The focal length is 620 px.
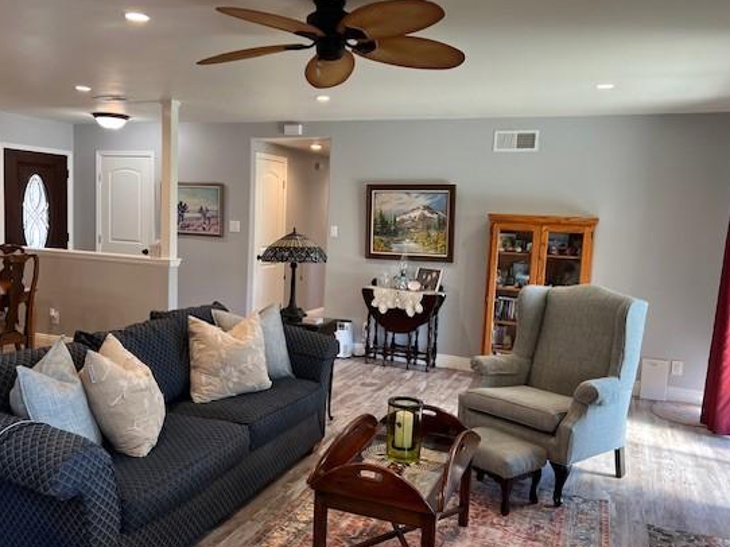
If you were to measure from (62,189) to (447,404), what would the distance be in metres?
5.26

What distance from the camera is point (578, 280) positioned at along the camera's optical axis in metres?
5.29

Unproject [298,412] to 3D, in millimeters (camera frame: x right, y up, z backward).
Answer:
(-349, -727, -3247)

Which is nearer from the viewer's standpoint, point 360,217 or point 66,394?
point 66,394

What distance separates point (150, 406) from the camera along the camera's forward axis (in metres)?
2.48

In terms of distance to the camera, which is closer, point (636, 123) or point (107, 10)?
point (107, 10)

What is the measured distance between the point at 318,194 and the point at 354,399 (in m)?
4.21

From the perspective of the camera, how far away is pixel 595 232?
538 centimetres

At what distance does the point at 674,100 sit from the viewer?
458 centimetres

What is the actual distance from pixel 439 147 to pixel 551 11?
3037mm

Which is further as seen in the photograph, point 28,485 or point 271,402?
point 271,402

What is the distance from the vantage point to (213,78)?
4.36m

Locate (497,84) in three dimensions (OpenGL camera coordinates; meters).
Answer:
(0.89, 1.27, -4.24)

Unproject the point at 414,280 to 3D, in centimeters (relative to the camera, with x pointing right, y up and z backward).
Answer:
(46, -7, -588)

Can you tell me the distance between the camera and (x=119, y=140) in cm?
710

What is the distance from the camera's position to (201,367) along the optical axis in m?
3.13

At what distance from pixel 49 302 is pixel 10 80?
235 centimetres

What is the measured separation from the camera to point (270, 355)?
3.45 metres

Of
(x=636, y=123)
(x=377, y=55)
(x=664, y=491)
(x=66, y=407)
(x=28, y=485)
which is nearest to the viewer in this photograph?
(x=28, y=485)

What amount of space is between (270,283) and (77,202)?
2539mm

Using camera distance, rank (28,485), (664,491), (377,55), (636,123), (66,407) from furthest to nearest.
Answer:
(636,123), (664,491), (377,55), (66,407), (28,485)

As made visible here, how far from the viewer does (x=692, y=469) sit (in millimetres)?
3740

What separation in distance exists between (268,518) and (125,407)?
2.91ft
